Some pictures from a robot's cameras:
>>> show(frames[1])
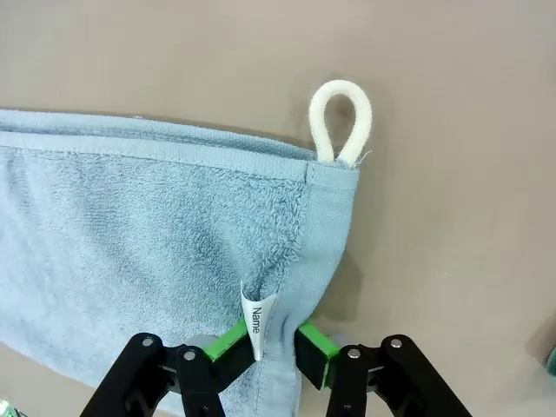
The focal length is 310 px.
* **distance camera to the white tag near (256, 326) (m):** 0.112
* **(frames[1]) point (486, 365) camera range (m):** 0.149
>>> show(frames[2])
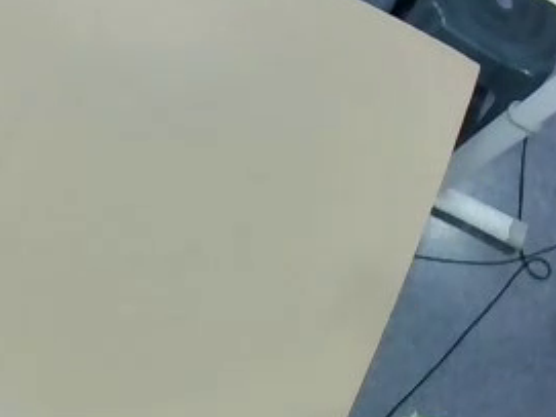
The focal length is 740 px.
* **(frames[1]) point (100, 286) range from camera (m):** 0.129
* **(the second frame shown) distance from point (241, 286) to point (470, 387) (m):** 1.112
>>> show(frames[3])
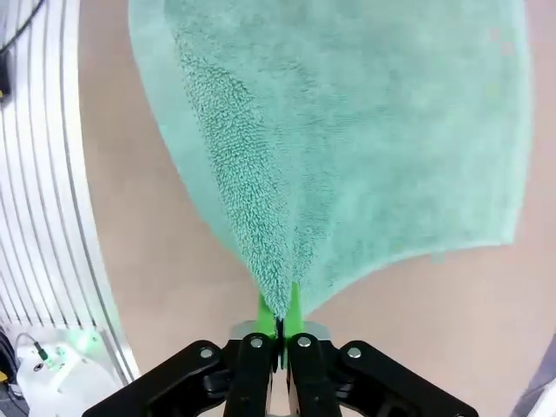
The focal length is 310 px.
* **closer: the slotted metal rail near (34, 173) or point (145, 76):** point (145, 76)
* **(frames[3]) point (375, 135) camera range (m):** 0.201
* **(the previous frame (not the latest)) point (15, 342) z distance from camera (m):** 0.554
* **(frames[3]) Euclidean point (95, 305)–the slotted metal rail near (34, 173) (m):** 0.211
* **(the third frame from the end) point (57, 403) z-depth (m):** 0.203
